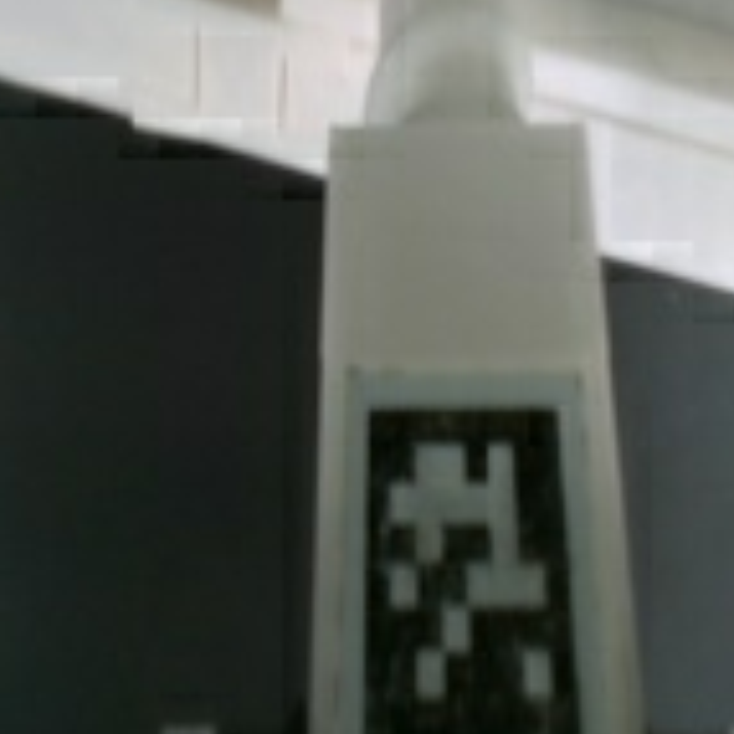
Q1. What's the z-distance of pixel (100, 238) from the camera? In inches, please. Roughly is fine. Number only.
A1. 10

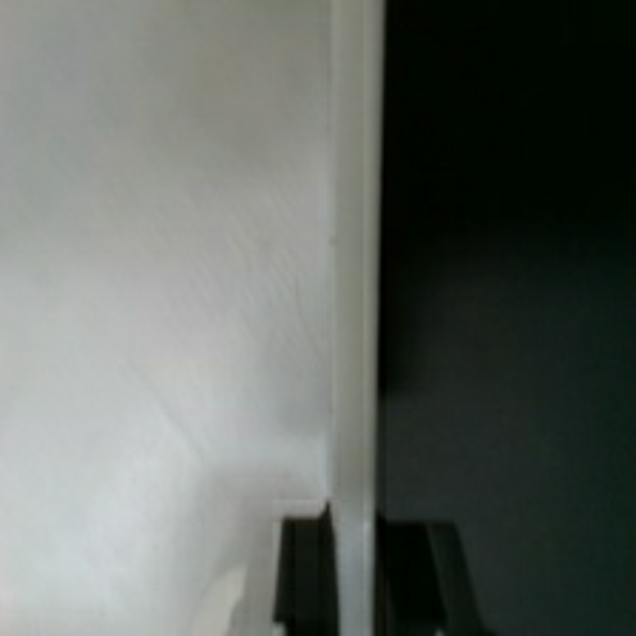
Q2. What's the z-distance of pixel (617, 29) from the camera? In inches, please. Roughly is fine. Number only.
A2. 4

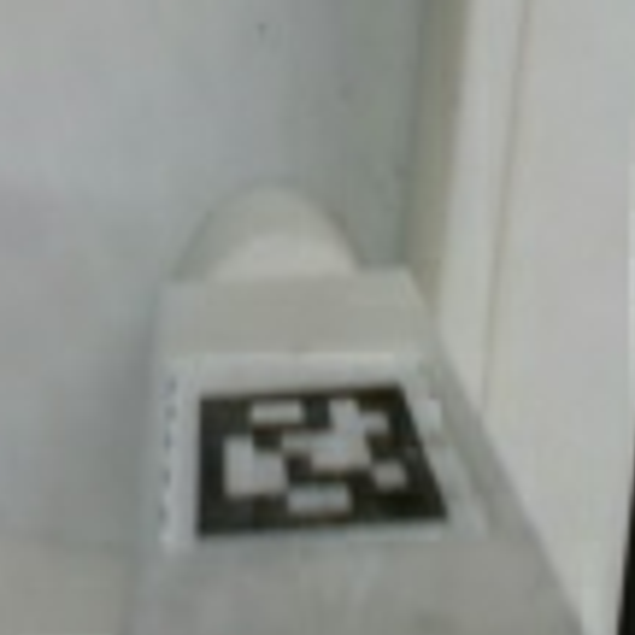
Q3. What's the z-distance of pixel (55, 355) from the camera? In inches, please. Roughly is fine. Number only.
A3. 6

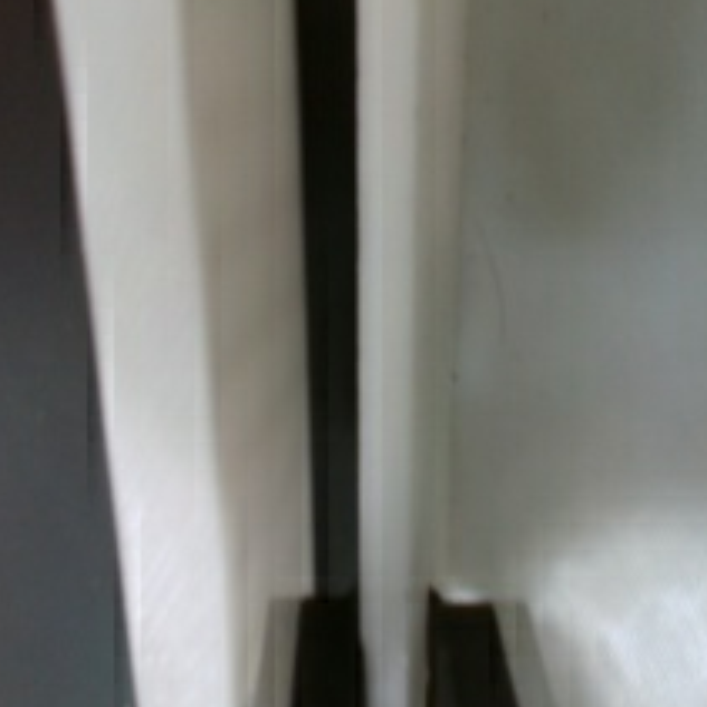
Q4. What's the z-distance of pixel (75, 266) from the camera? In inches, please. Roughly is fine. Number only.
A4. 5

